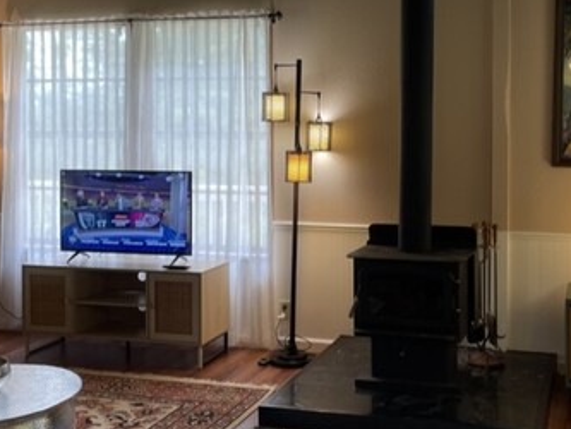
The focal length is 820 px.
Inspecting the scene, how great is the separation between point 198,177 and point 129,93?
0.70 m

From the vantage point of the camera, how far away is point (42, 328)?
16.5ft

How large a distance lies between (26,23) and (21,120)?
646 millimetres

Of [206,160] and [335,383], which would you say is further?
[206,160]

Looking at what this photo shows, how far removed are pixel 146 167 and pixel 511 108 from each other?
90.1 inches

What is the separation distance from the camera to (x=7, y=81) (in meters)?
5.52

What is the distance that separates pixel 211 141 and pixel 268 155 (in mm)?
378

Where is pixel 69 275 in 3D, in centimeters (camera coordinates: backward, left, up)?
(-496, 126, -35)

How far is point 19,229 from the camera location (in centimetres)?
556

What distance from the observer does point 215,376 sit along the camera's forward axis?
15.3 ft

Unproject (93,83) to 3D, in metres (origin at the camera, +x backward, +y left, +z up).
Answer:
(-5.32, 1.23, 0.85)

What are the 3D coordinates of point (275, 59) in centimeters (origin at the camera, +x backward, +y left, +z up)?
(-495, 6, 95)

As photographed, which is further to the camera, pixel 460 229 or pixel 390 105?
pixel 390 105

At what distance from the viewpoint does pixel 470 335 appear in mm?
4195

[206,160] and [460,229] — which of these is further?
[206,160]

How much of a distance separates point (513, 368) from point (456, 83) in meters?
1.60

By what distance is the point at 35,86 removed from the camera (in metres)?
5.47

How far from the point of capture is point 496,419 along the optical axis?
357cm

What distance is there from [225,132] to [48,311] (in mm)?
1477

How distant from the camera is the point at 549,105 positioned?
4458 millimetres

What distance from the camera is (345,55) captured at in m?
4.83
